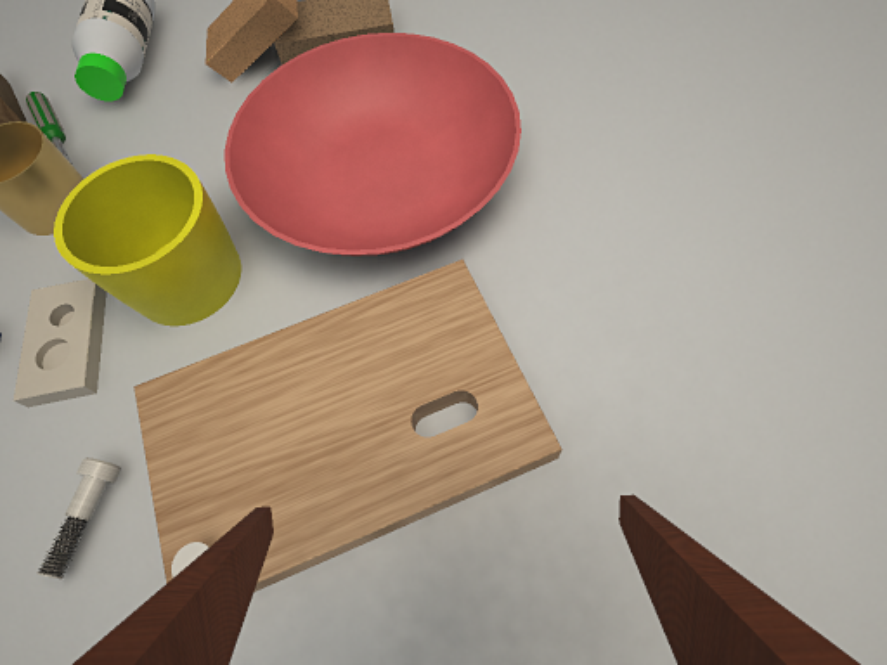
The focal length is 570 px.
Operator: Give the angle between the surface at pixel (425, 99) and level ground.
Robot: 35°.
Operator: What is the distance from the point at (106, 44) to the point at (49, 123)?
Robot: 0.069 meters.
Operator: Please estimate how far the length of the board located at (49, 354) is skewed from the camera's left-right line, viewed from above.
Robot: 79°.
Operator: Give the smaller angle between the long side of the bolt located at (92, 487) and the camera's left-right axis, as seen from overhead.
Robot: 78°.
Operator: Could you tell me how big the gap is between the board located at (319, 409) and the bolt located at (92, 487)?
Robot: 0.018 meters.
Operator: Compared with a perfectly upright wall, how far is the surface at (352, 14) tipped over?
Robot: 90°.
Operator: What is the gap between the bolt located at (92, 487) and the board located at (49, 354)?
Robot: 0.042 meters.
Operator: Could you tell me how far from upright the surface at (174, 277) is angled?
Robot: 3°.
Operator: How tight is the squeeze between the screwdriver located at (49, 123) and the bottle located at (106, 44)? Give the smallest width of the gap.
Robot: 0.028 meters.
